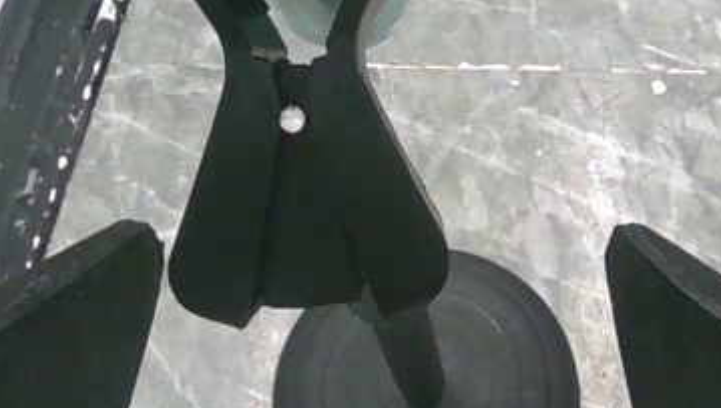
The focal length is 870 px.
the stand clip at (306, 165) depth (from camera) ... 125 millimeters
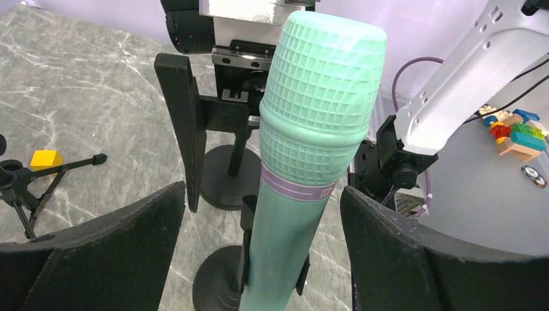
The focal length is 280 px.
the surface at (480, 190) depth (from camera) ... 569 millimeters
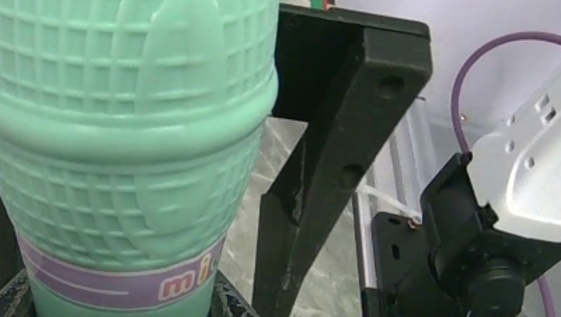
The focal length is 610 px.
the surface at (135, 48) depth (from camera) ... 67 millimeters
